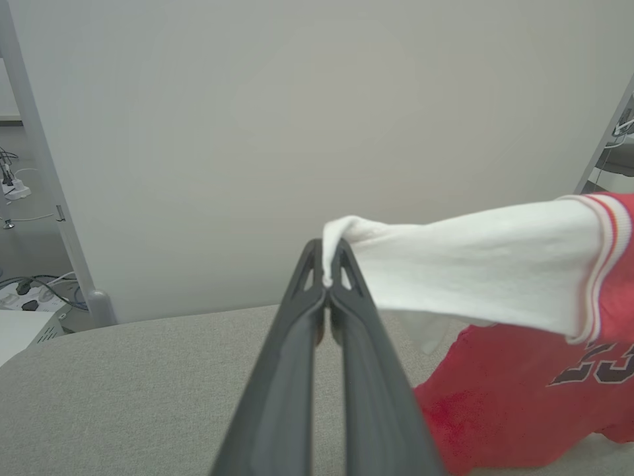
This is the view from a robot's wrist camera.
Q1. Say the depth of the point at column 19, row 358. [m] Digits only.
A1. 0.444

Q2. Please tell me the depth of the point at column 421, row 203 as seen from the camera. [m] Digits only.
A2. 0.740

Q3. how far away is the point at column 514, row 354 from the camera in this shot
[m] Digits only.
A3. 0.267

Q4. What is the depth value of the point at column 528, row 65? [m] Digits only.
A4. 0.603

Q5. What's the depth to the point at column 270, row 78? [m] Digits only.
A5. 0.525

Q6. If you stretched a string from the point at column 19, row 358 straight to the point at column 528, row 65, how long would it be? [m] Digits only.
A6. 0.993

